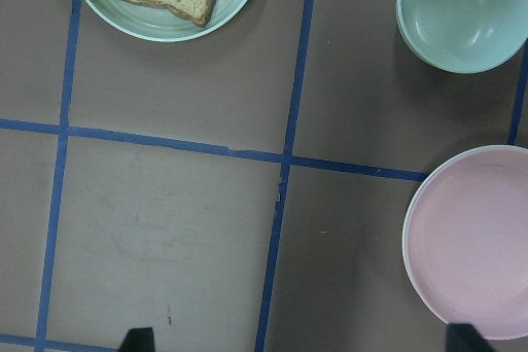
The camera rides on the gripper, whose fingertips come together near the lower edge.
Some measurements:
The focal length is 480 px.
The pink plate near 496,222 sideways from the fingers: how far? A rough figure will do.
Answer: Right: 25 cm
Is the pink plate near 496,222 still farther away than 20 cm along the line the tool tip is pointing?
Answer: Yes
